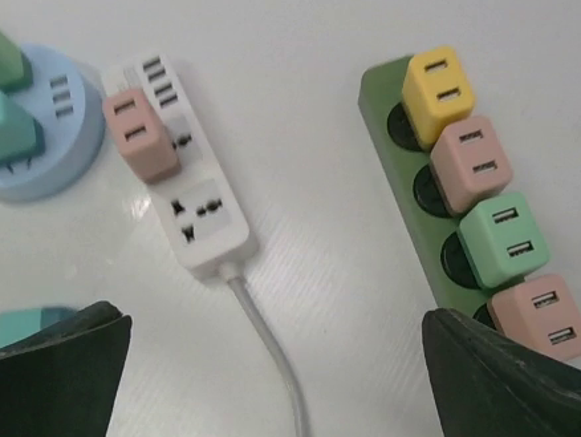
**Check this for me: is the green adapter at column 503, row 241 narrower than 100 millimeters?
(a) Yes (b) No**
a

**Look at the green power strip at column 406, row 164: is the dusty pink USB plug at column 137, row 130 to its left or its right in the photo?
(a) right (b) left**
b

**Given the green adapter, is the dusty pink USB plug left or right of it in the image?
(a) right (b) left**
b

